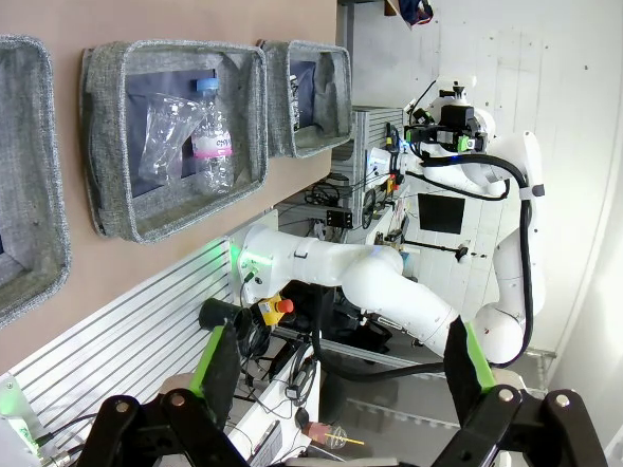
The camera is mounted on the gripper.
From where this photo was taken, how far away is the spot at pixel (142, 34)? Approx. 0.41 meters
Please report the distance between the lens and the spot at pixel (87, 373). Approx. 0.57 meters
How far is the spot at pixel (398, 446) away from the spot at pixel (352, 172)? Approx. 2.13 meters
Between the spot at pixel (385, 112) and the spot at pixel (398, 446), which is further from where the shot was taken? The spot at pixel (398, 446)
